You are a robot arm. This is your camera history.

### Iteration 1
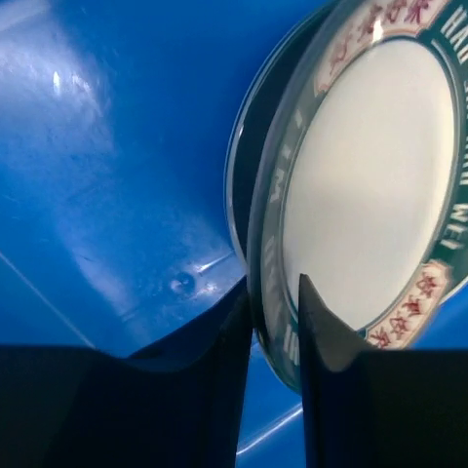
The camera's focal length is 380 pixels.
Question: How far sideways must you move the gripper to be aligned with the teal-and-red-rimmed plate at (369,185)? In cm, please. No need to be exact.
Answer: Right 5 centimetres

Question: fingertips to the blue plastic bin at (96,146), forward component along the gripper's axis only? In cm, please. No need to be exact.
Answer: 6 centimetres

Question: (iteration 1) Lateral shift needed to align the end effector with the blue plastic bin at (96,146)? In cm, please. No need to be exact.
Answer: Left 8 centimetres


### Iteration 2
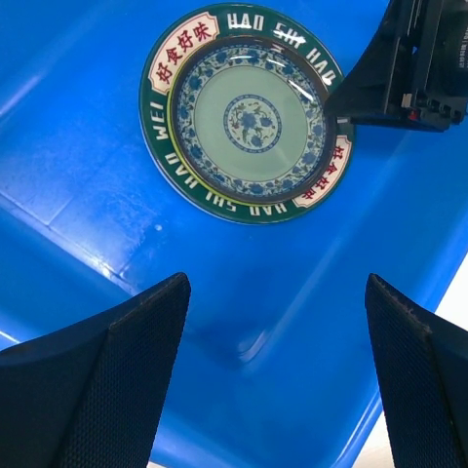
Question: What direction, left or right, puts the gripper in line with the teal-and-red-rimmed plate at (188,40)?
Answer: Left

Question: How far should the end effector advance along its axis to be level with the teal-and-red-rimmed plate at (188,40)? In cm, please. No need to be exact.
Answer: 25 centimetres

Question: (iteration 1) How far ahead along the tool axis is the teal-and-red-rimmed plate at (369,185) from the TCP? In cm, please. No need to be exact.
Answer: 6 centimetres

